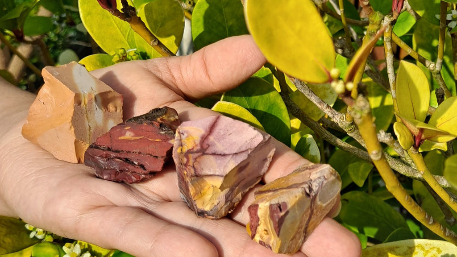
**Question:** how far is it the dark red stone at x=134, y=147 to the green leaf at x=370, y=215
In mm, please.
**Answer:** 102 millimeters.

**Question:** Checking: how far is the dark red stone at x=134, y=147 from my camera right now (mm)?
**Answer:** 266 millimeters.

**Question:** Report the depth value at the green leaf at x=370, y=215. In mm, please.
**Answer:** 286 millimeters.

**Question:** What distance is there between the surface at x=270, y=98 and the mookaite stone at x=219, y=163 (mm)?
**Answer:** 38 millimeters.

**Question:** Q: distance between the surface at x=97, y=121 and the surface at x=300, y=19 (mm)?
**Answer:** 136 millimeters.

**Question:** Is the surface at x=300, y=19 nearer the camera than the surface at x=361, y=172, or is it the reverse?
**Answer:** The surface at x=300, y=19.

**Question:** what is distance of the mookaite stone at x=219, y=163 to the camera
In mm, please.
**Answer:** 245 millimeters.

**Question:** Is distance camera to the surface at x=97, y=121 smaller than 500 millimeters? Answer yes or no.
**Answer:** Yes.

